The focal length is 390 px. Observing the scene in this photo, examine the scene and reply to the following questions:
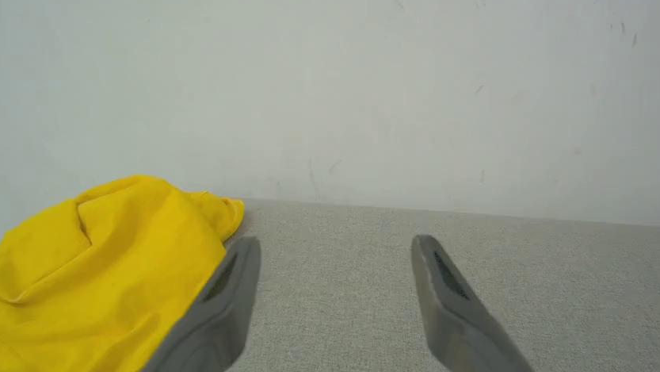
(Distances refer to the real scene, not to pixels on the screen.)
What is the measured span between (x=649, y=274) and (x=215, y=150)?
1.915 ft

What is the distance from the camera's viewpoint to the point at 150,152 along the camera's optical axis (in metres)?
0.666

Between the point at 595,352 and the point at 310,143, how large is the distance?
448mm

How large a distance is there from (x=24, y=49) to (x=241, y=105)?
13.67 inches

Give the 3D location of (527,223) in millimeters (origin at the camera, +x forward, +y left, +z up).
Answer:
(445, -228, -44)

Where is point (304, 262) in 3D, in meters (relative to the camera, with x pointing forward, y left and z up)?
(0.366, 0.025, -0.071)

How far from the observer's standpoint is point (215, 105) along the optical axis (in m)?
0.606

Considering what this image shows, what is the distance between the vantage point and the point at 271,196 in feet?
2.179

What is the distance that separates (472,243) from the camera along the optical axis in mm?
395

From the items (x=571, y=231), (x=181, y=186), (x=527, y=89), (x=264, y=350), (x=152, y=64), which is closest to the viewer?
(x=264, y=350)

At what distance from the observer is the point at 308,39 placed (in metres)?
0.535

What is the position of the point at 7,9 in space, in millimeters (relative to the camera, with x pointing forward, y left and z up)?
(583, 476, 260)

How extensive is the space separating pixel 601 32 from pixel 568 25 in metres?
0.042

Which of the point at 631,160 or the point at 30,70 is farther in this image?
the point at 30,70

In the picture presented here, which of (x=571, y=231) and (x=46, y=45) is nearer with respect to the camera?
(x=571, y=231)

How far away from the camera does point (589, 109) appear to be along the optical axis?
0.512 metres

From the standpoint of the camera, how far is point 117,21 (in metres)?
0.567

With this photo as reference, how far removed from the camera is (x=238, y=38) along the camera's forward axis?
550 millimetres

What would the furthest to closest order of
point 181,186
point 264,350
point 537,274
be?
point 181,186 > point 537,274 > point 264,350

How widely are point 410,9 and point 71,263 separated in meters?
0.457

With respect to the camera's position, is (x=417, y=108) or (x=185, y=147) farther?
(x=185, y=147)

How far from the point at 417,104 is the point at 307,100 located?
15.7 centimetres

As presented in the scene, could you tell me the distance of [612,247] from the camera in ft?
1.268
